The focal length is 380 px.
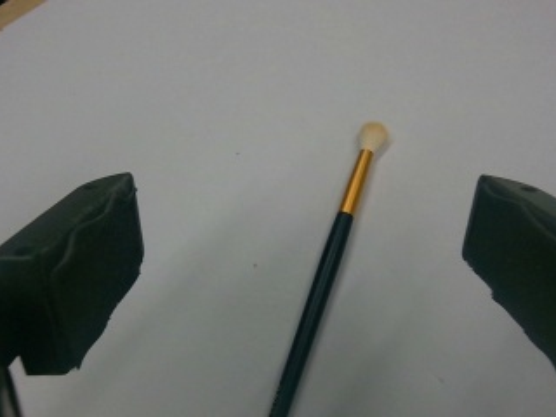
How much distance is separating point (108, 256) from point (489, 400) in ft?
0.407

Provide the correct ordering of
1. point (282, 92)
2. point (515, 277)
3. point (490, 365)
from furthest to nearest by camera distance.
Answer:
1. point (282, 92)
2. point (490, 365)
3. point (515, 277)

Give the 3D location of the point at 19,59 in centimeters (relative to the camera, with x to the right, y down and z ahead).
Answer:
(-19.6, -11.3, 28.4)

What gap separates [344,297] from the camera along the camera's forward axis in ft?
0.484

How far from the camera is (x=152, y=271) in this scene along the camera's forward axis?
169 millimetres

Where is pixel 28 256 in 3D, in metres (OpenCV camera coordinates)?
(-0.040, 0.008, 0.060)

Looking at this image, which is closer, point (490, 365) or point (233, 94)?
point (490, 365)

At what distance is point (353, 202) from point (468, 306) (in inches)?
2.35

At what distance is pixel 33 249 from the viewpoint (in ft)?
0.204

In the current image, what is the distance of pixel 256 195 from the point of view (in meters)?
0.181

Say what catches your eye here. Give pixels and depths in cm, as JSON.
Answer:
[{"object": "brush", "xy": [325, 268], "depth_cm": 15.2}]

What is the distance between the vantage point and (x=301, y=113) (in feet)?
0.666

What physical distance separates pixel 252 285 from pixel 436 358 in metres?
0.074

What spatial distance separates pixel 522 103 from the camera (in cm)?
18.1

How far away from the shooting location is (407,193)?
16.7cm

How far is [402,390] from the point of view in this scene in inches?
5.02

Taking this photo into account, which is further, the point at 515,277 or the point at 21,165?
the point at 21,165

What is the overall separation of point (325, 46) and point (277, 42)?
32 mm
